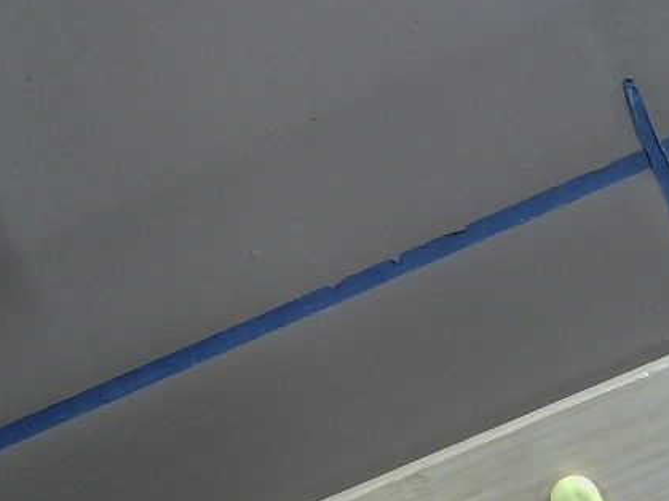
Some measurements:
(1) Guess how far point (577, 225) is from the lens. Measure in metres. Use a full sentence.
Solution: The distance from the camera to point (577, 225) is 0.360 metres.
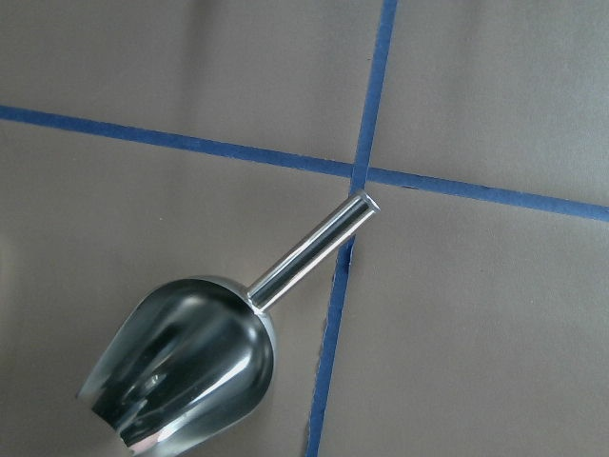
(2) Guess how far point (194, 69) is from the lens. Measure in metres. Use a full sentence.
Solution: The distance from the camera to point (194, 69) is 0.316 metres.
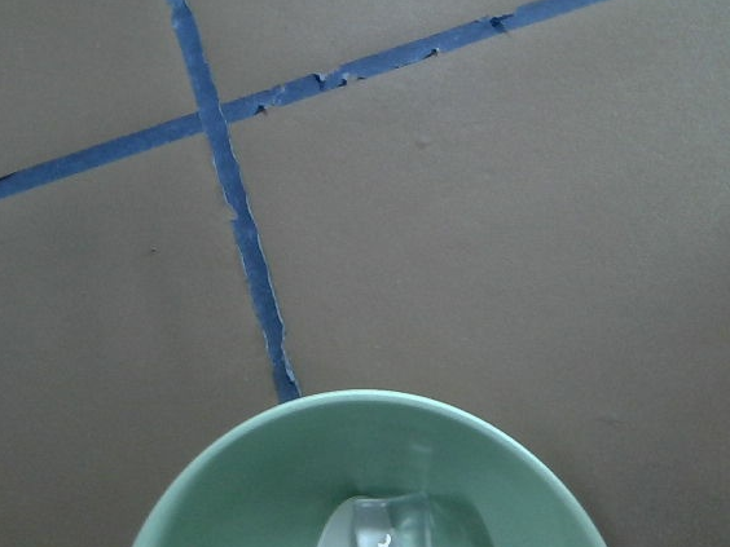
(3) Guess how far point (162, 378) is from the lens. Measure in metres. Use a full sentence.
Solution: The distance from the camera to point (162, 378) is 0.230 metres.
